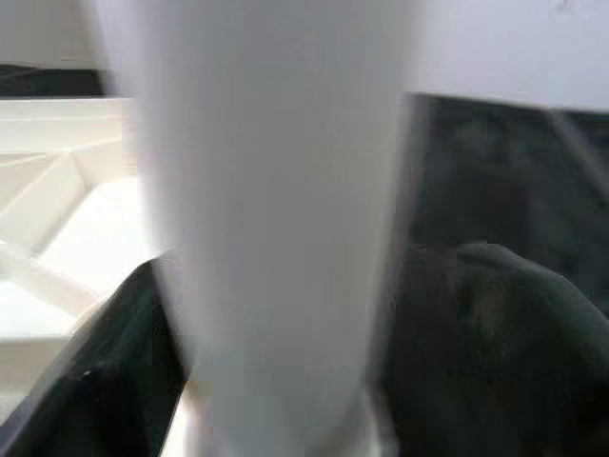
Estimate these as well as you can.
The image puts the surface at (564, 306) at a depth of 2.5 inches.
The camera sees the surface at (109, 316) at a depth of 2.5 inches.
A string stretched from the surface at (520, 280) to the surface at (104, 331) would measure 2.8 inches.
